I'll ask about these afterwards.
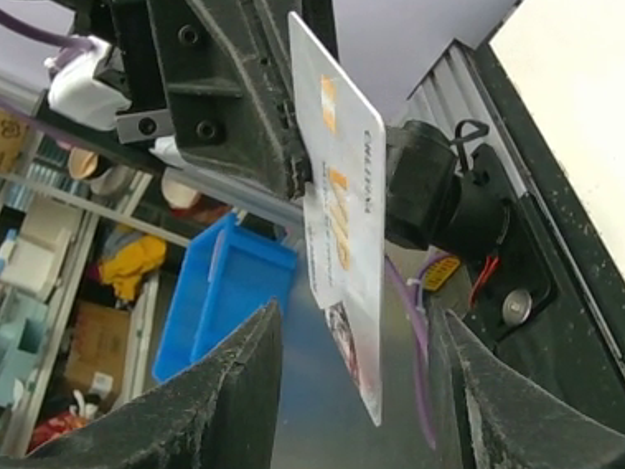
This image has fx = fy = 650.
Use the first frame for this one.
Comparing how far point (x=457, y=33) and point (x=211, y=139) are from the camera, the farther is point (x=457, y=33).
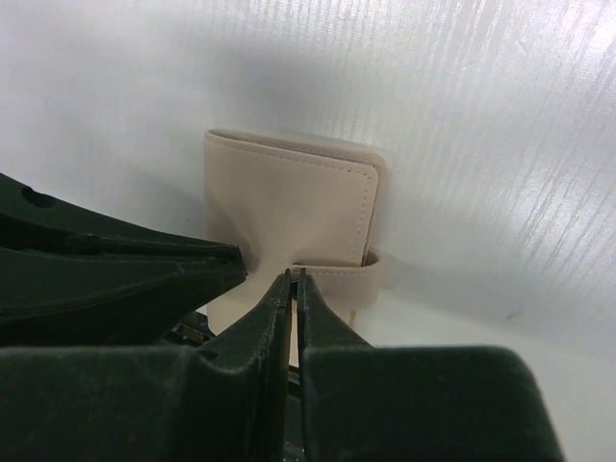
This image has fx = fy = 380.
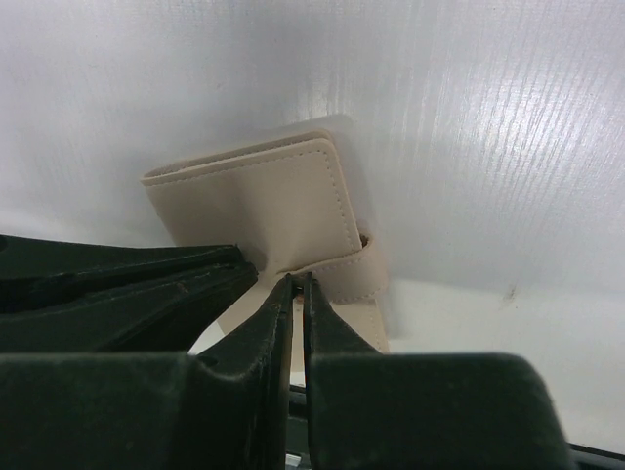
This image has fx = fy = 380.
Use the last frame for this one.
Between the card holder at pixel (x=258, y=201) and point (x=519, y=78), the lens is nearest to point (x=519, y=78).
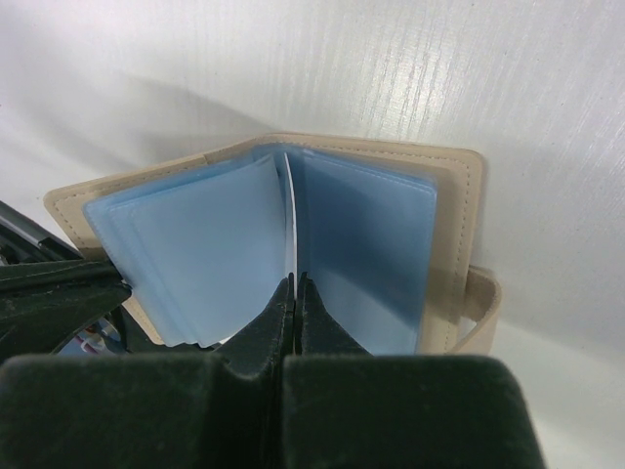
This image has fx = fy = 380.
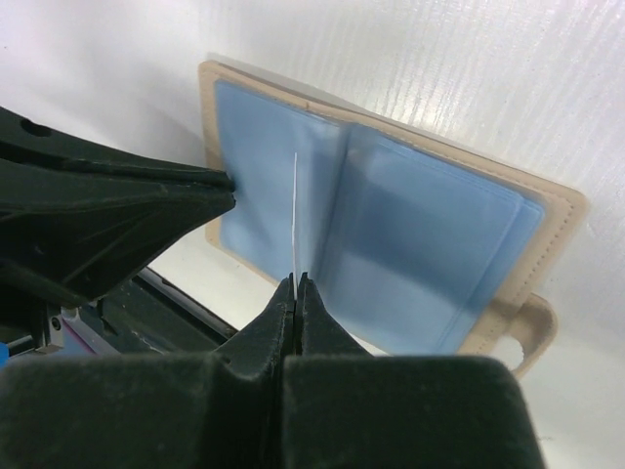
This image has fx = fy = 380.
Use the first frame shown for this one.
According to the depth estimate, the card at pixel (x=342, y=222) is 6.0 inches from the camera.
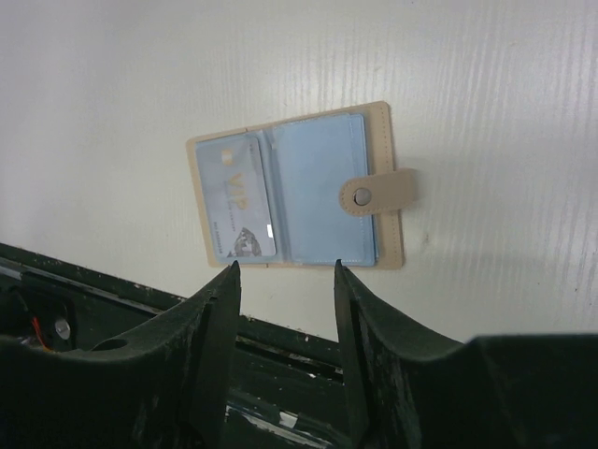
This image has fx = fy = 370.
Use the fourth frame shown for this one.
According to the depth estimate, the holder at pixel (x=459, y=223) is 4.9 inches from the camera.
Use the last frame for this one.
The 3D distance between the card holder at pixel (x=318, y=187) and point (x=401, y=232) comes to 2.4 inches.
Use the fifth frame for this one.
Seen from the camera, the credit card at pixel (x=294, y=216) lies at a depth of 7.0 inches.
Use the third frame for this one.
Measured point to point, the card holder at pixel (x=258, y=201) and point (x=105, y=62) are 2.8 inches apart.
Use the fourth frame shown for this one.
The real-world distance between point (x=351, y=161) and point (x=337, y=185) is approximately 0.4 inches.
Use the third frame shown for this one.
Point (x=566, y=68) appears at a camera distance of 4.1 inches.
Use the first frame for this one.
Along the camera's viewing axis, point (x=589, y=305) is 17.2 inches out.
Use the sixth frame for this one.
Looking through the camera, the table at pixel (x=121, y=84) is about 12.4 inches away.
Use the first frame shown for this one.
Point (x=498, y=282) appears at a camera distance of 20.5 inches.
